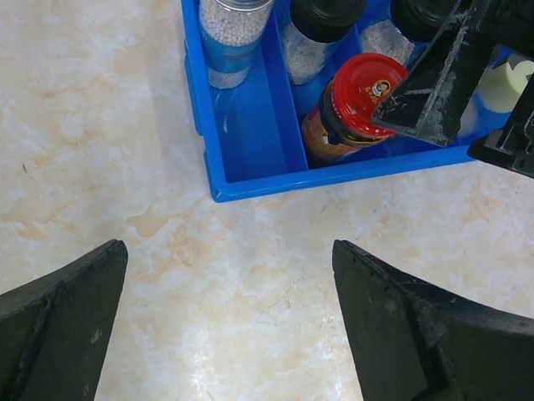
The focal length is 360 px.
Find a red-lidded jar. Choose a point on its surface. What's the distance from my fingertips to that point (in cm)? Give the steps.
Where the fingertips would meet: at (227, 247), depth ≈ 14.9 cm
Red-lidded jar: at (338, 131), depth ≈ 28.7 cm
Forward = object depth - fingertip depth = 28.7 - 14.9 = 13.8 cm
Right of the fingertips ≈ 8.8 cm
Down from the fingertips ≈ -7.4 cm
Total distance = sqrt(forward^2 + right^2 + down^2) = sqrt(13.8^2 + 8.8^2 + (-7.4)^2) = 18.0 cm
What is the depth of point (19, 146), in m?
0.363
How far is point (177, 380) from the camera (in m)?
0.353
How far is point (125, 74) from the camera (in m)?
0.388
